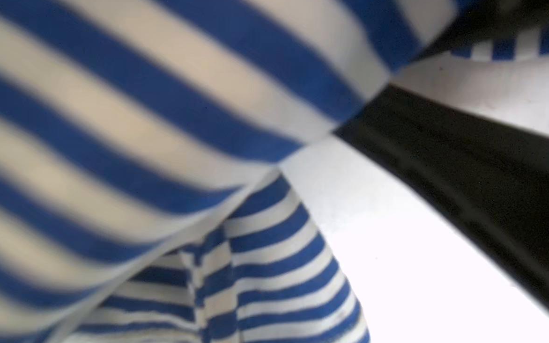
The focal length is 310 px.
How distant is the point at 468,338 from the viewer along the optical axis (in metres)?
0.131

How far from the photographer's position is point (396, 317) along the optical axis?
0.403ft

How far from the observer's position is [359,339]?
117mm

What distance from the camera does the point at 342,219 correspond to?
0.113 meters

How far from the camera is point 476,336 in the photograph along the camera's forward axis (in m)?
0.131

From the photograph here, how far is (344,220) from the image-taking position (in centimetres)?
11.3

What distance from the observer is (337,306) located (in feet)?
0.371

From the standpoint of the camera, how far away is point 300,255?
0.349 feet
